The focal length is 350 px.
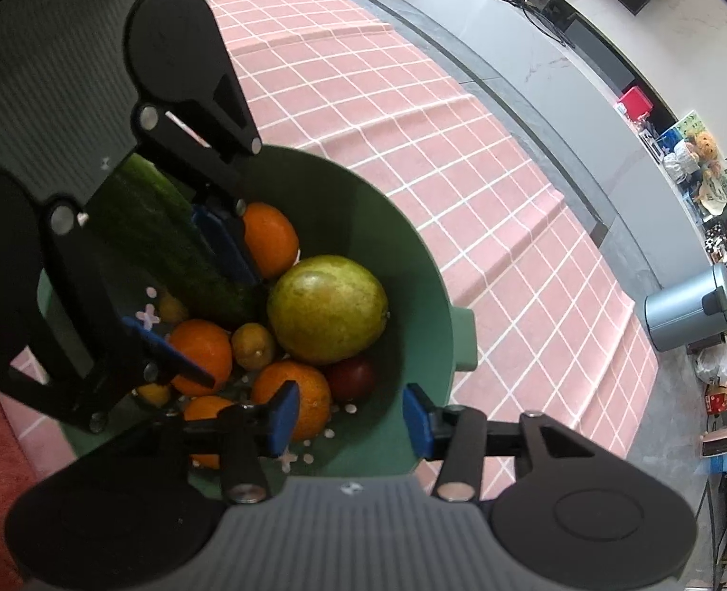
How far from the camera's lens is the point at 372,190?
0.591 feet

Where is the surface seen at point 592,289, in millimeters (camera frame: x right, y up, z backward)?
(259, 9, -341)

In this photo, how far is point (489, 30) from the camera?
3.784 ft

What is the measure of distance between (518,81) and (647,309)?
1.078m

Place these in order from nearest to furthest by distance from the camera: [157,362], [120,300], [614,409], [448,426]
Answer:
1. [448,426]
2. [157,362]
3. [120,300]
4. [614,409]

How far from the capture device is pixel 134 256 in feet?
0.441

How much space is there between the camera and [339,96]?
1.024ft

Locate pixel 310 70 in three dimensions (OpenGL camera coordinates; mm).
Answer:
(-53, 237, -316)

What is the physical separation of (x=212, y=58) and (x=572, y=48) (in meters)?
1.738

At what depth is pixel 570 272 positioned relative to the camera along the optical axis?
0.334 meters

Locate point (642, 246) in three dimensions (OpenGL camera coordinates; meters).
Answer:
(1.210, 0.222, -1.182)

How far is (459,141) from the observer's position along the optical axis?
0.344 metres

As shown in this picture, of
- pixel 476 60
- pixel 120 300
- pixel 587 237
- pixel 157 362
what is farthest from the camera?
pixel 476 60

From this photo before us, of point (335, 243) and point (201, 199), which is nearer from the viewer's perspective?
point (201, 199)

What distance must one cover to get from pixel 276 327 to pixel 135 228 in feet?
0.287

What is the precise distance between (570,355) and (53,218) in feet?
1.219

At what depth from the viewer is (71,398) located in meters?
0.087

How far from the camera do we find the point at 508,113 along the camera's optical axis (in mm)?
1156

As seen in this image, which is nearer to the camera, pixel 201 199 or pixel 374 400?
pixel 201 199

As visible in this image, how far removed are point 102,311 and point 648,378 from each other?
523 millimetres

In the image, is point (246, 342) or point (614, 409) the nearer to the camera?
point (246, 342)

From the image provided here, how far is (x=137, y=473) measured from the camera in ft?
0.170

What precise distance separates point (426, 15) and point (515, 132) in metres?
0.823
